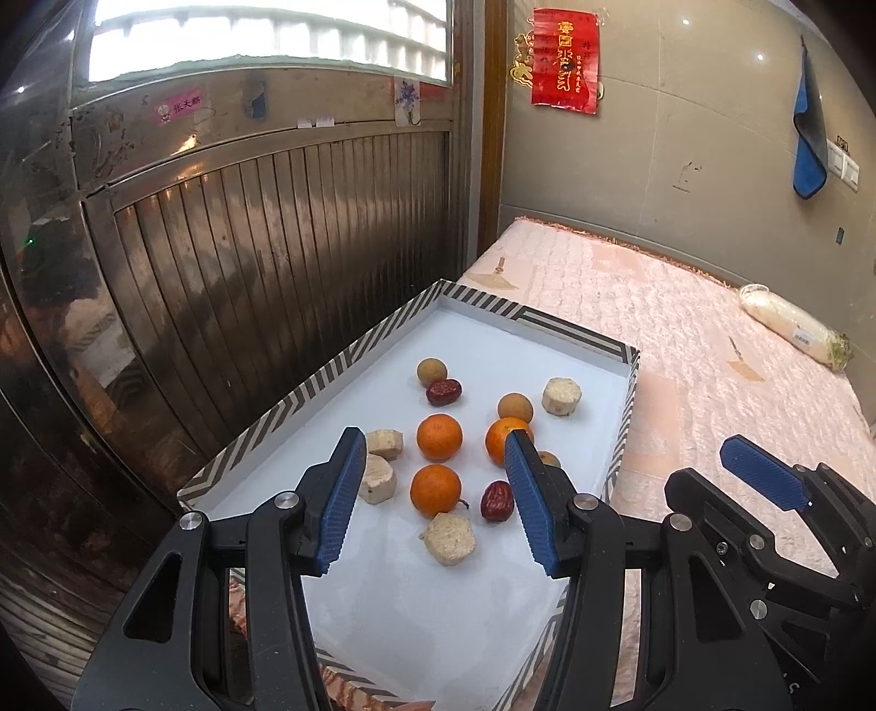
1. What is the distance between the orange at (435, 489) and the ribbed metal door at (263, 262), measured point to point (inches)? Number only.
10.9
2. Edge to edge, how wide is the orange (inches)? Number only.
1.2
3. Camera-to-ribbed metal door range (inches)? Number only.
12.1
